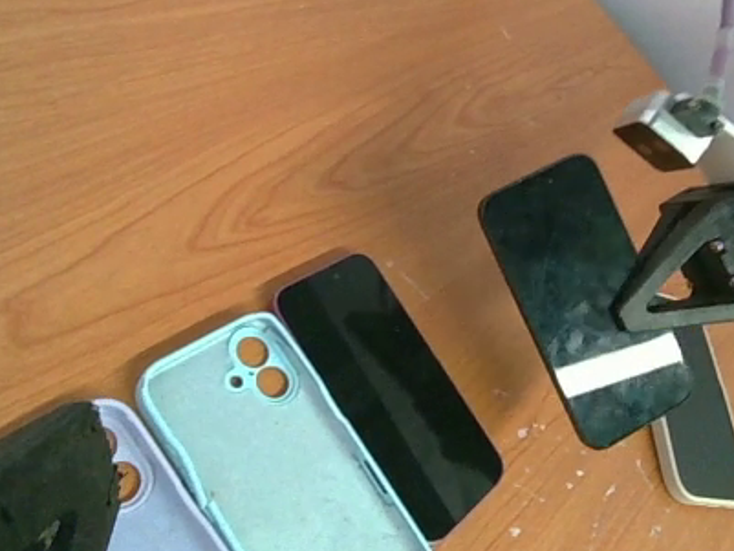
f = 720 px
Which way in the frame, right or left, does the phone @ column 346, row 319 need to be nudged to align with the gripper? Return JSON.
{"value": "right"}

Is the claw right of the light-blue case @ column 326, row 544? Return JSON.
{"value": true}

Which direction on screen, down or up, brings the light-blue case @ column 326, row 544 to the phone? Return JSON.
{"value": "up"}

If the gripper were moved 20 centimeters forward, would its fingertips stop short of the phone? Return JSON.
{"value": true}

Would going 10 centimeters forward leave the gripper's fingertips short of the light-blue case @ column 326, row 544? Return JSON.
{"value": true}

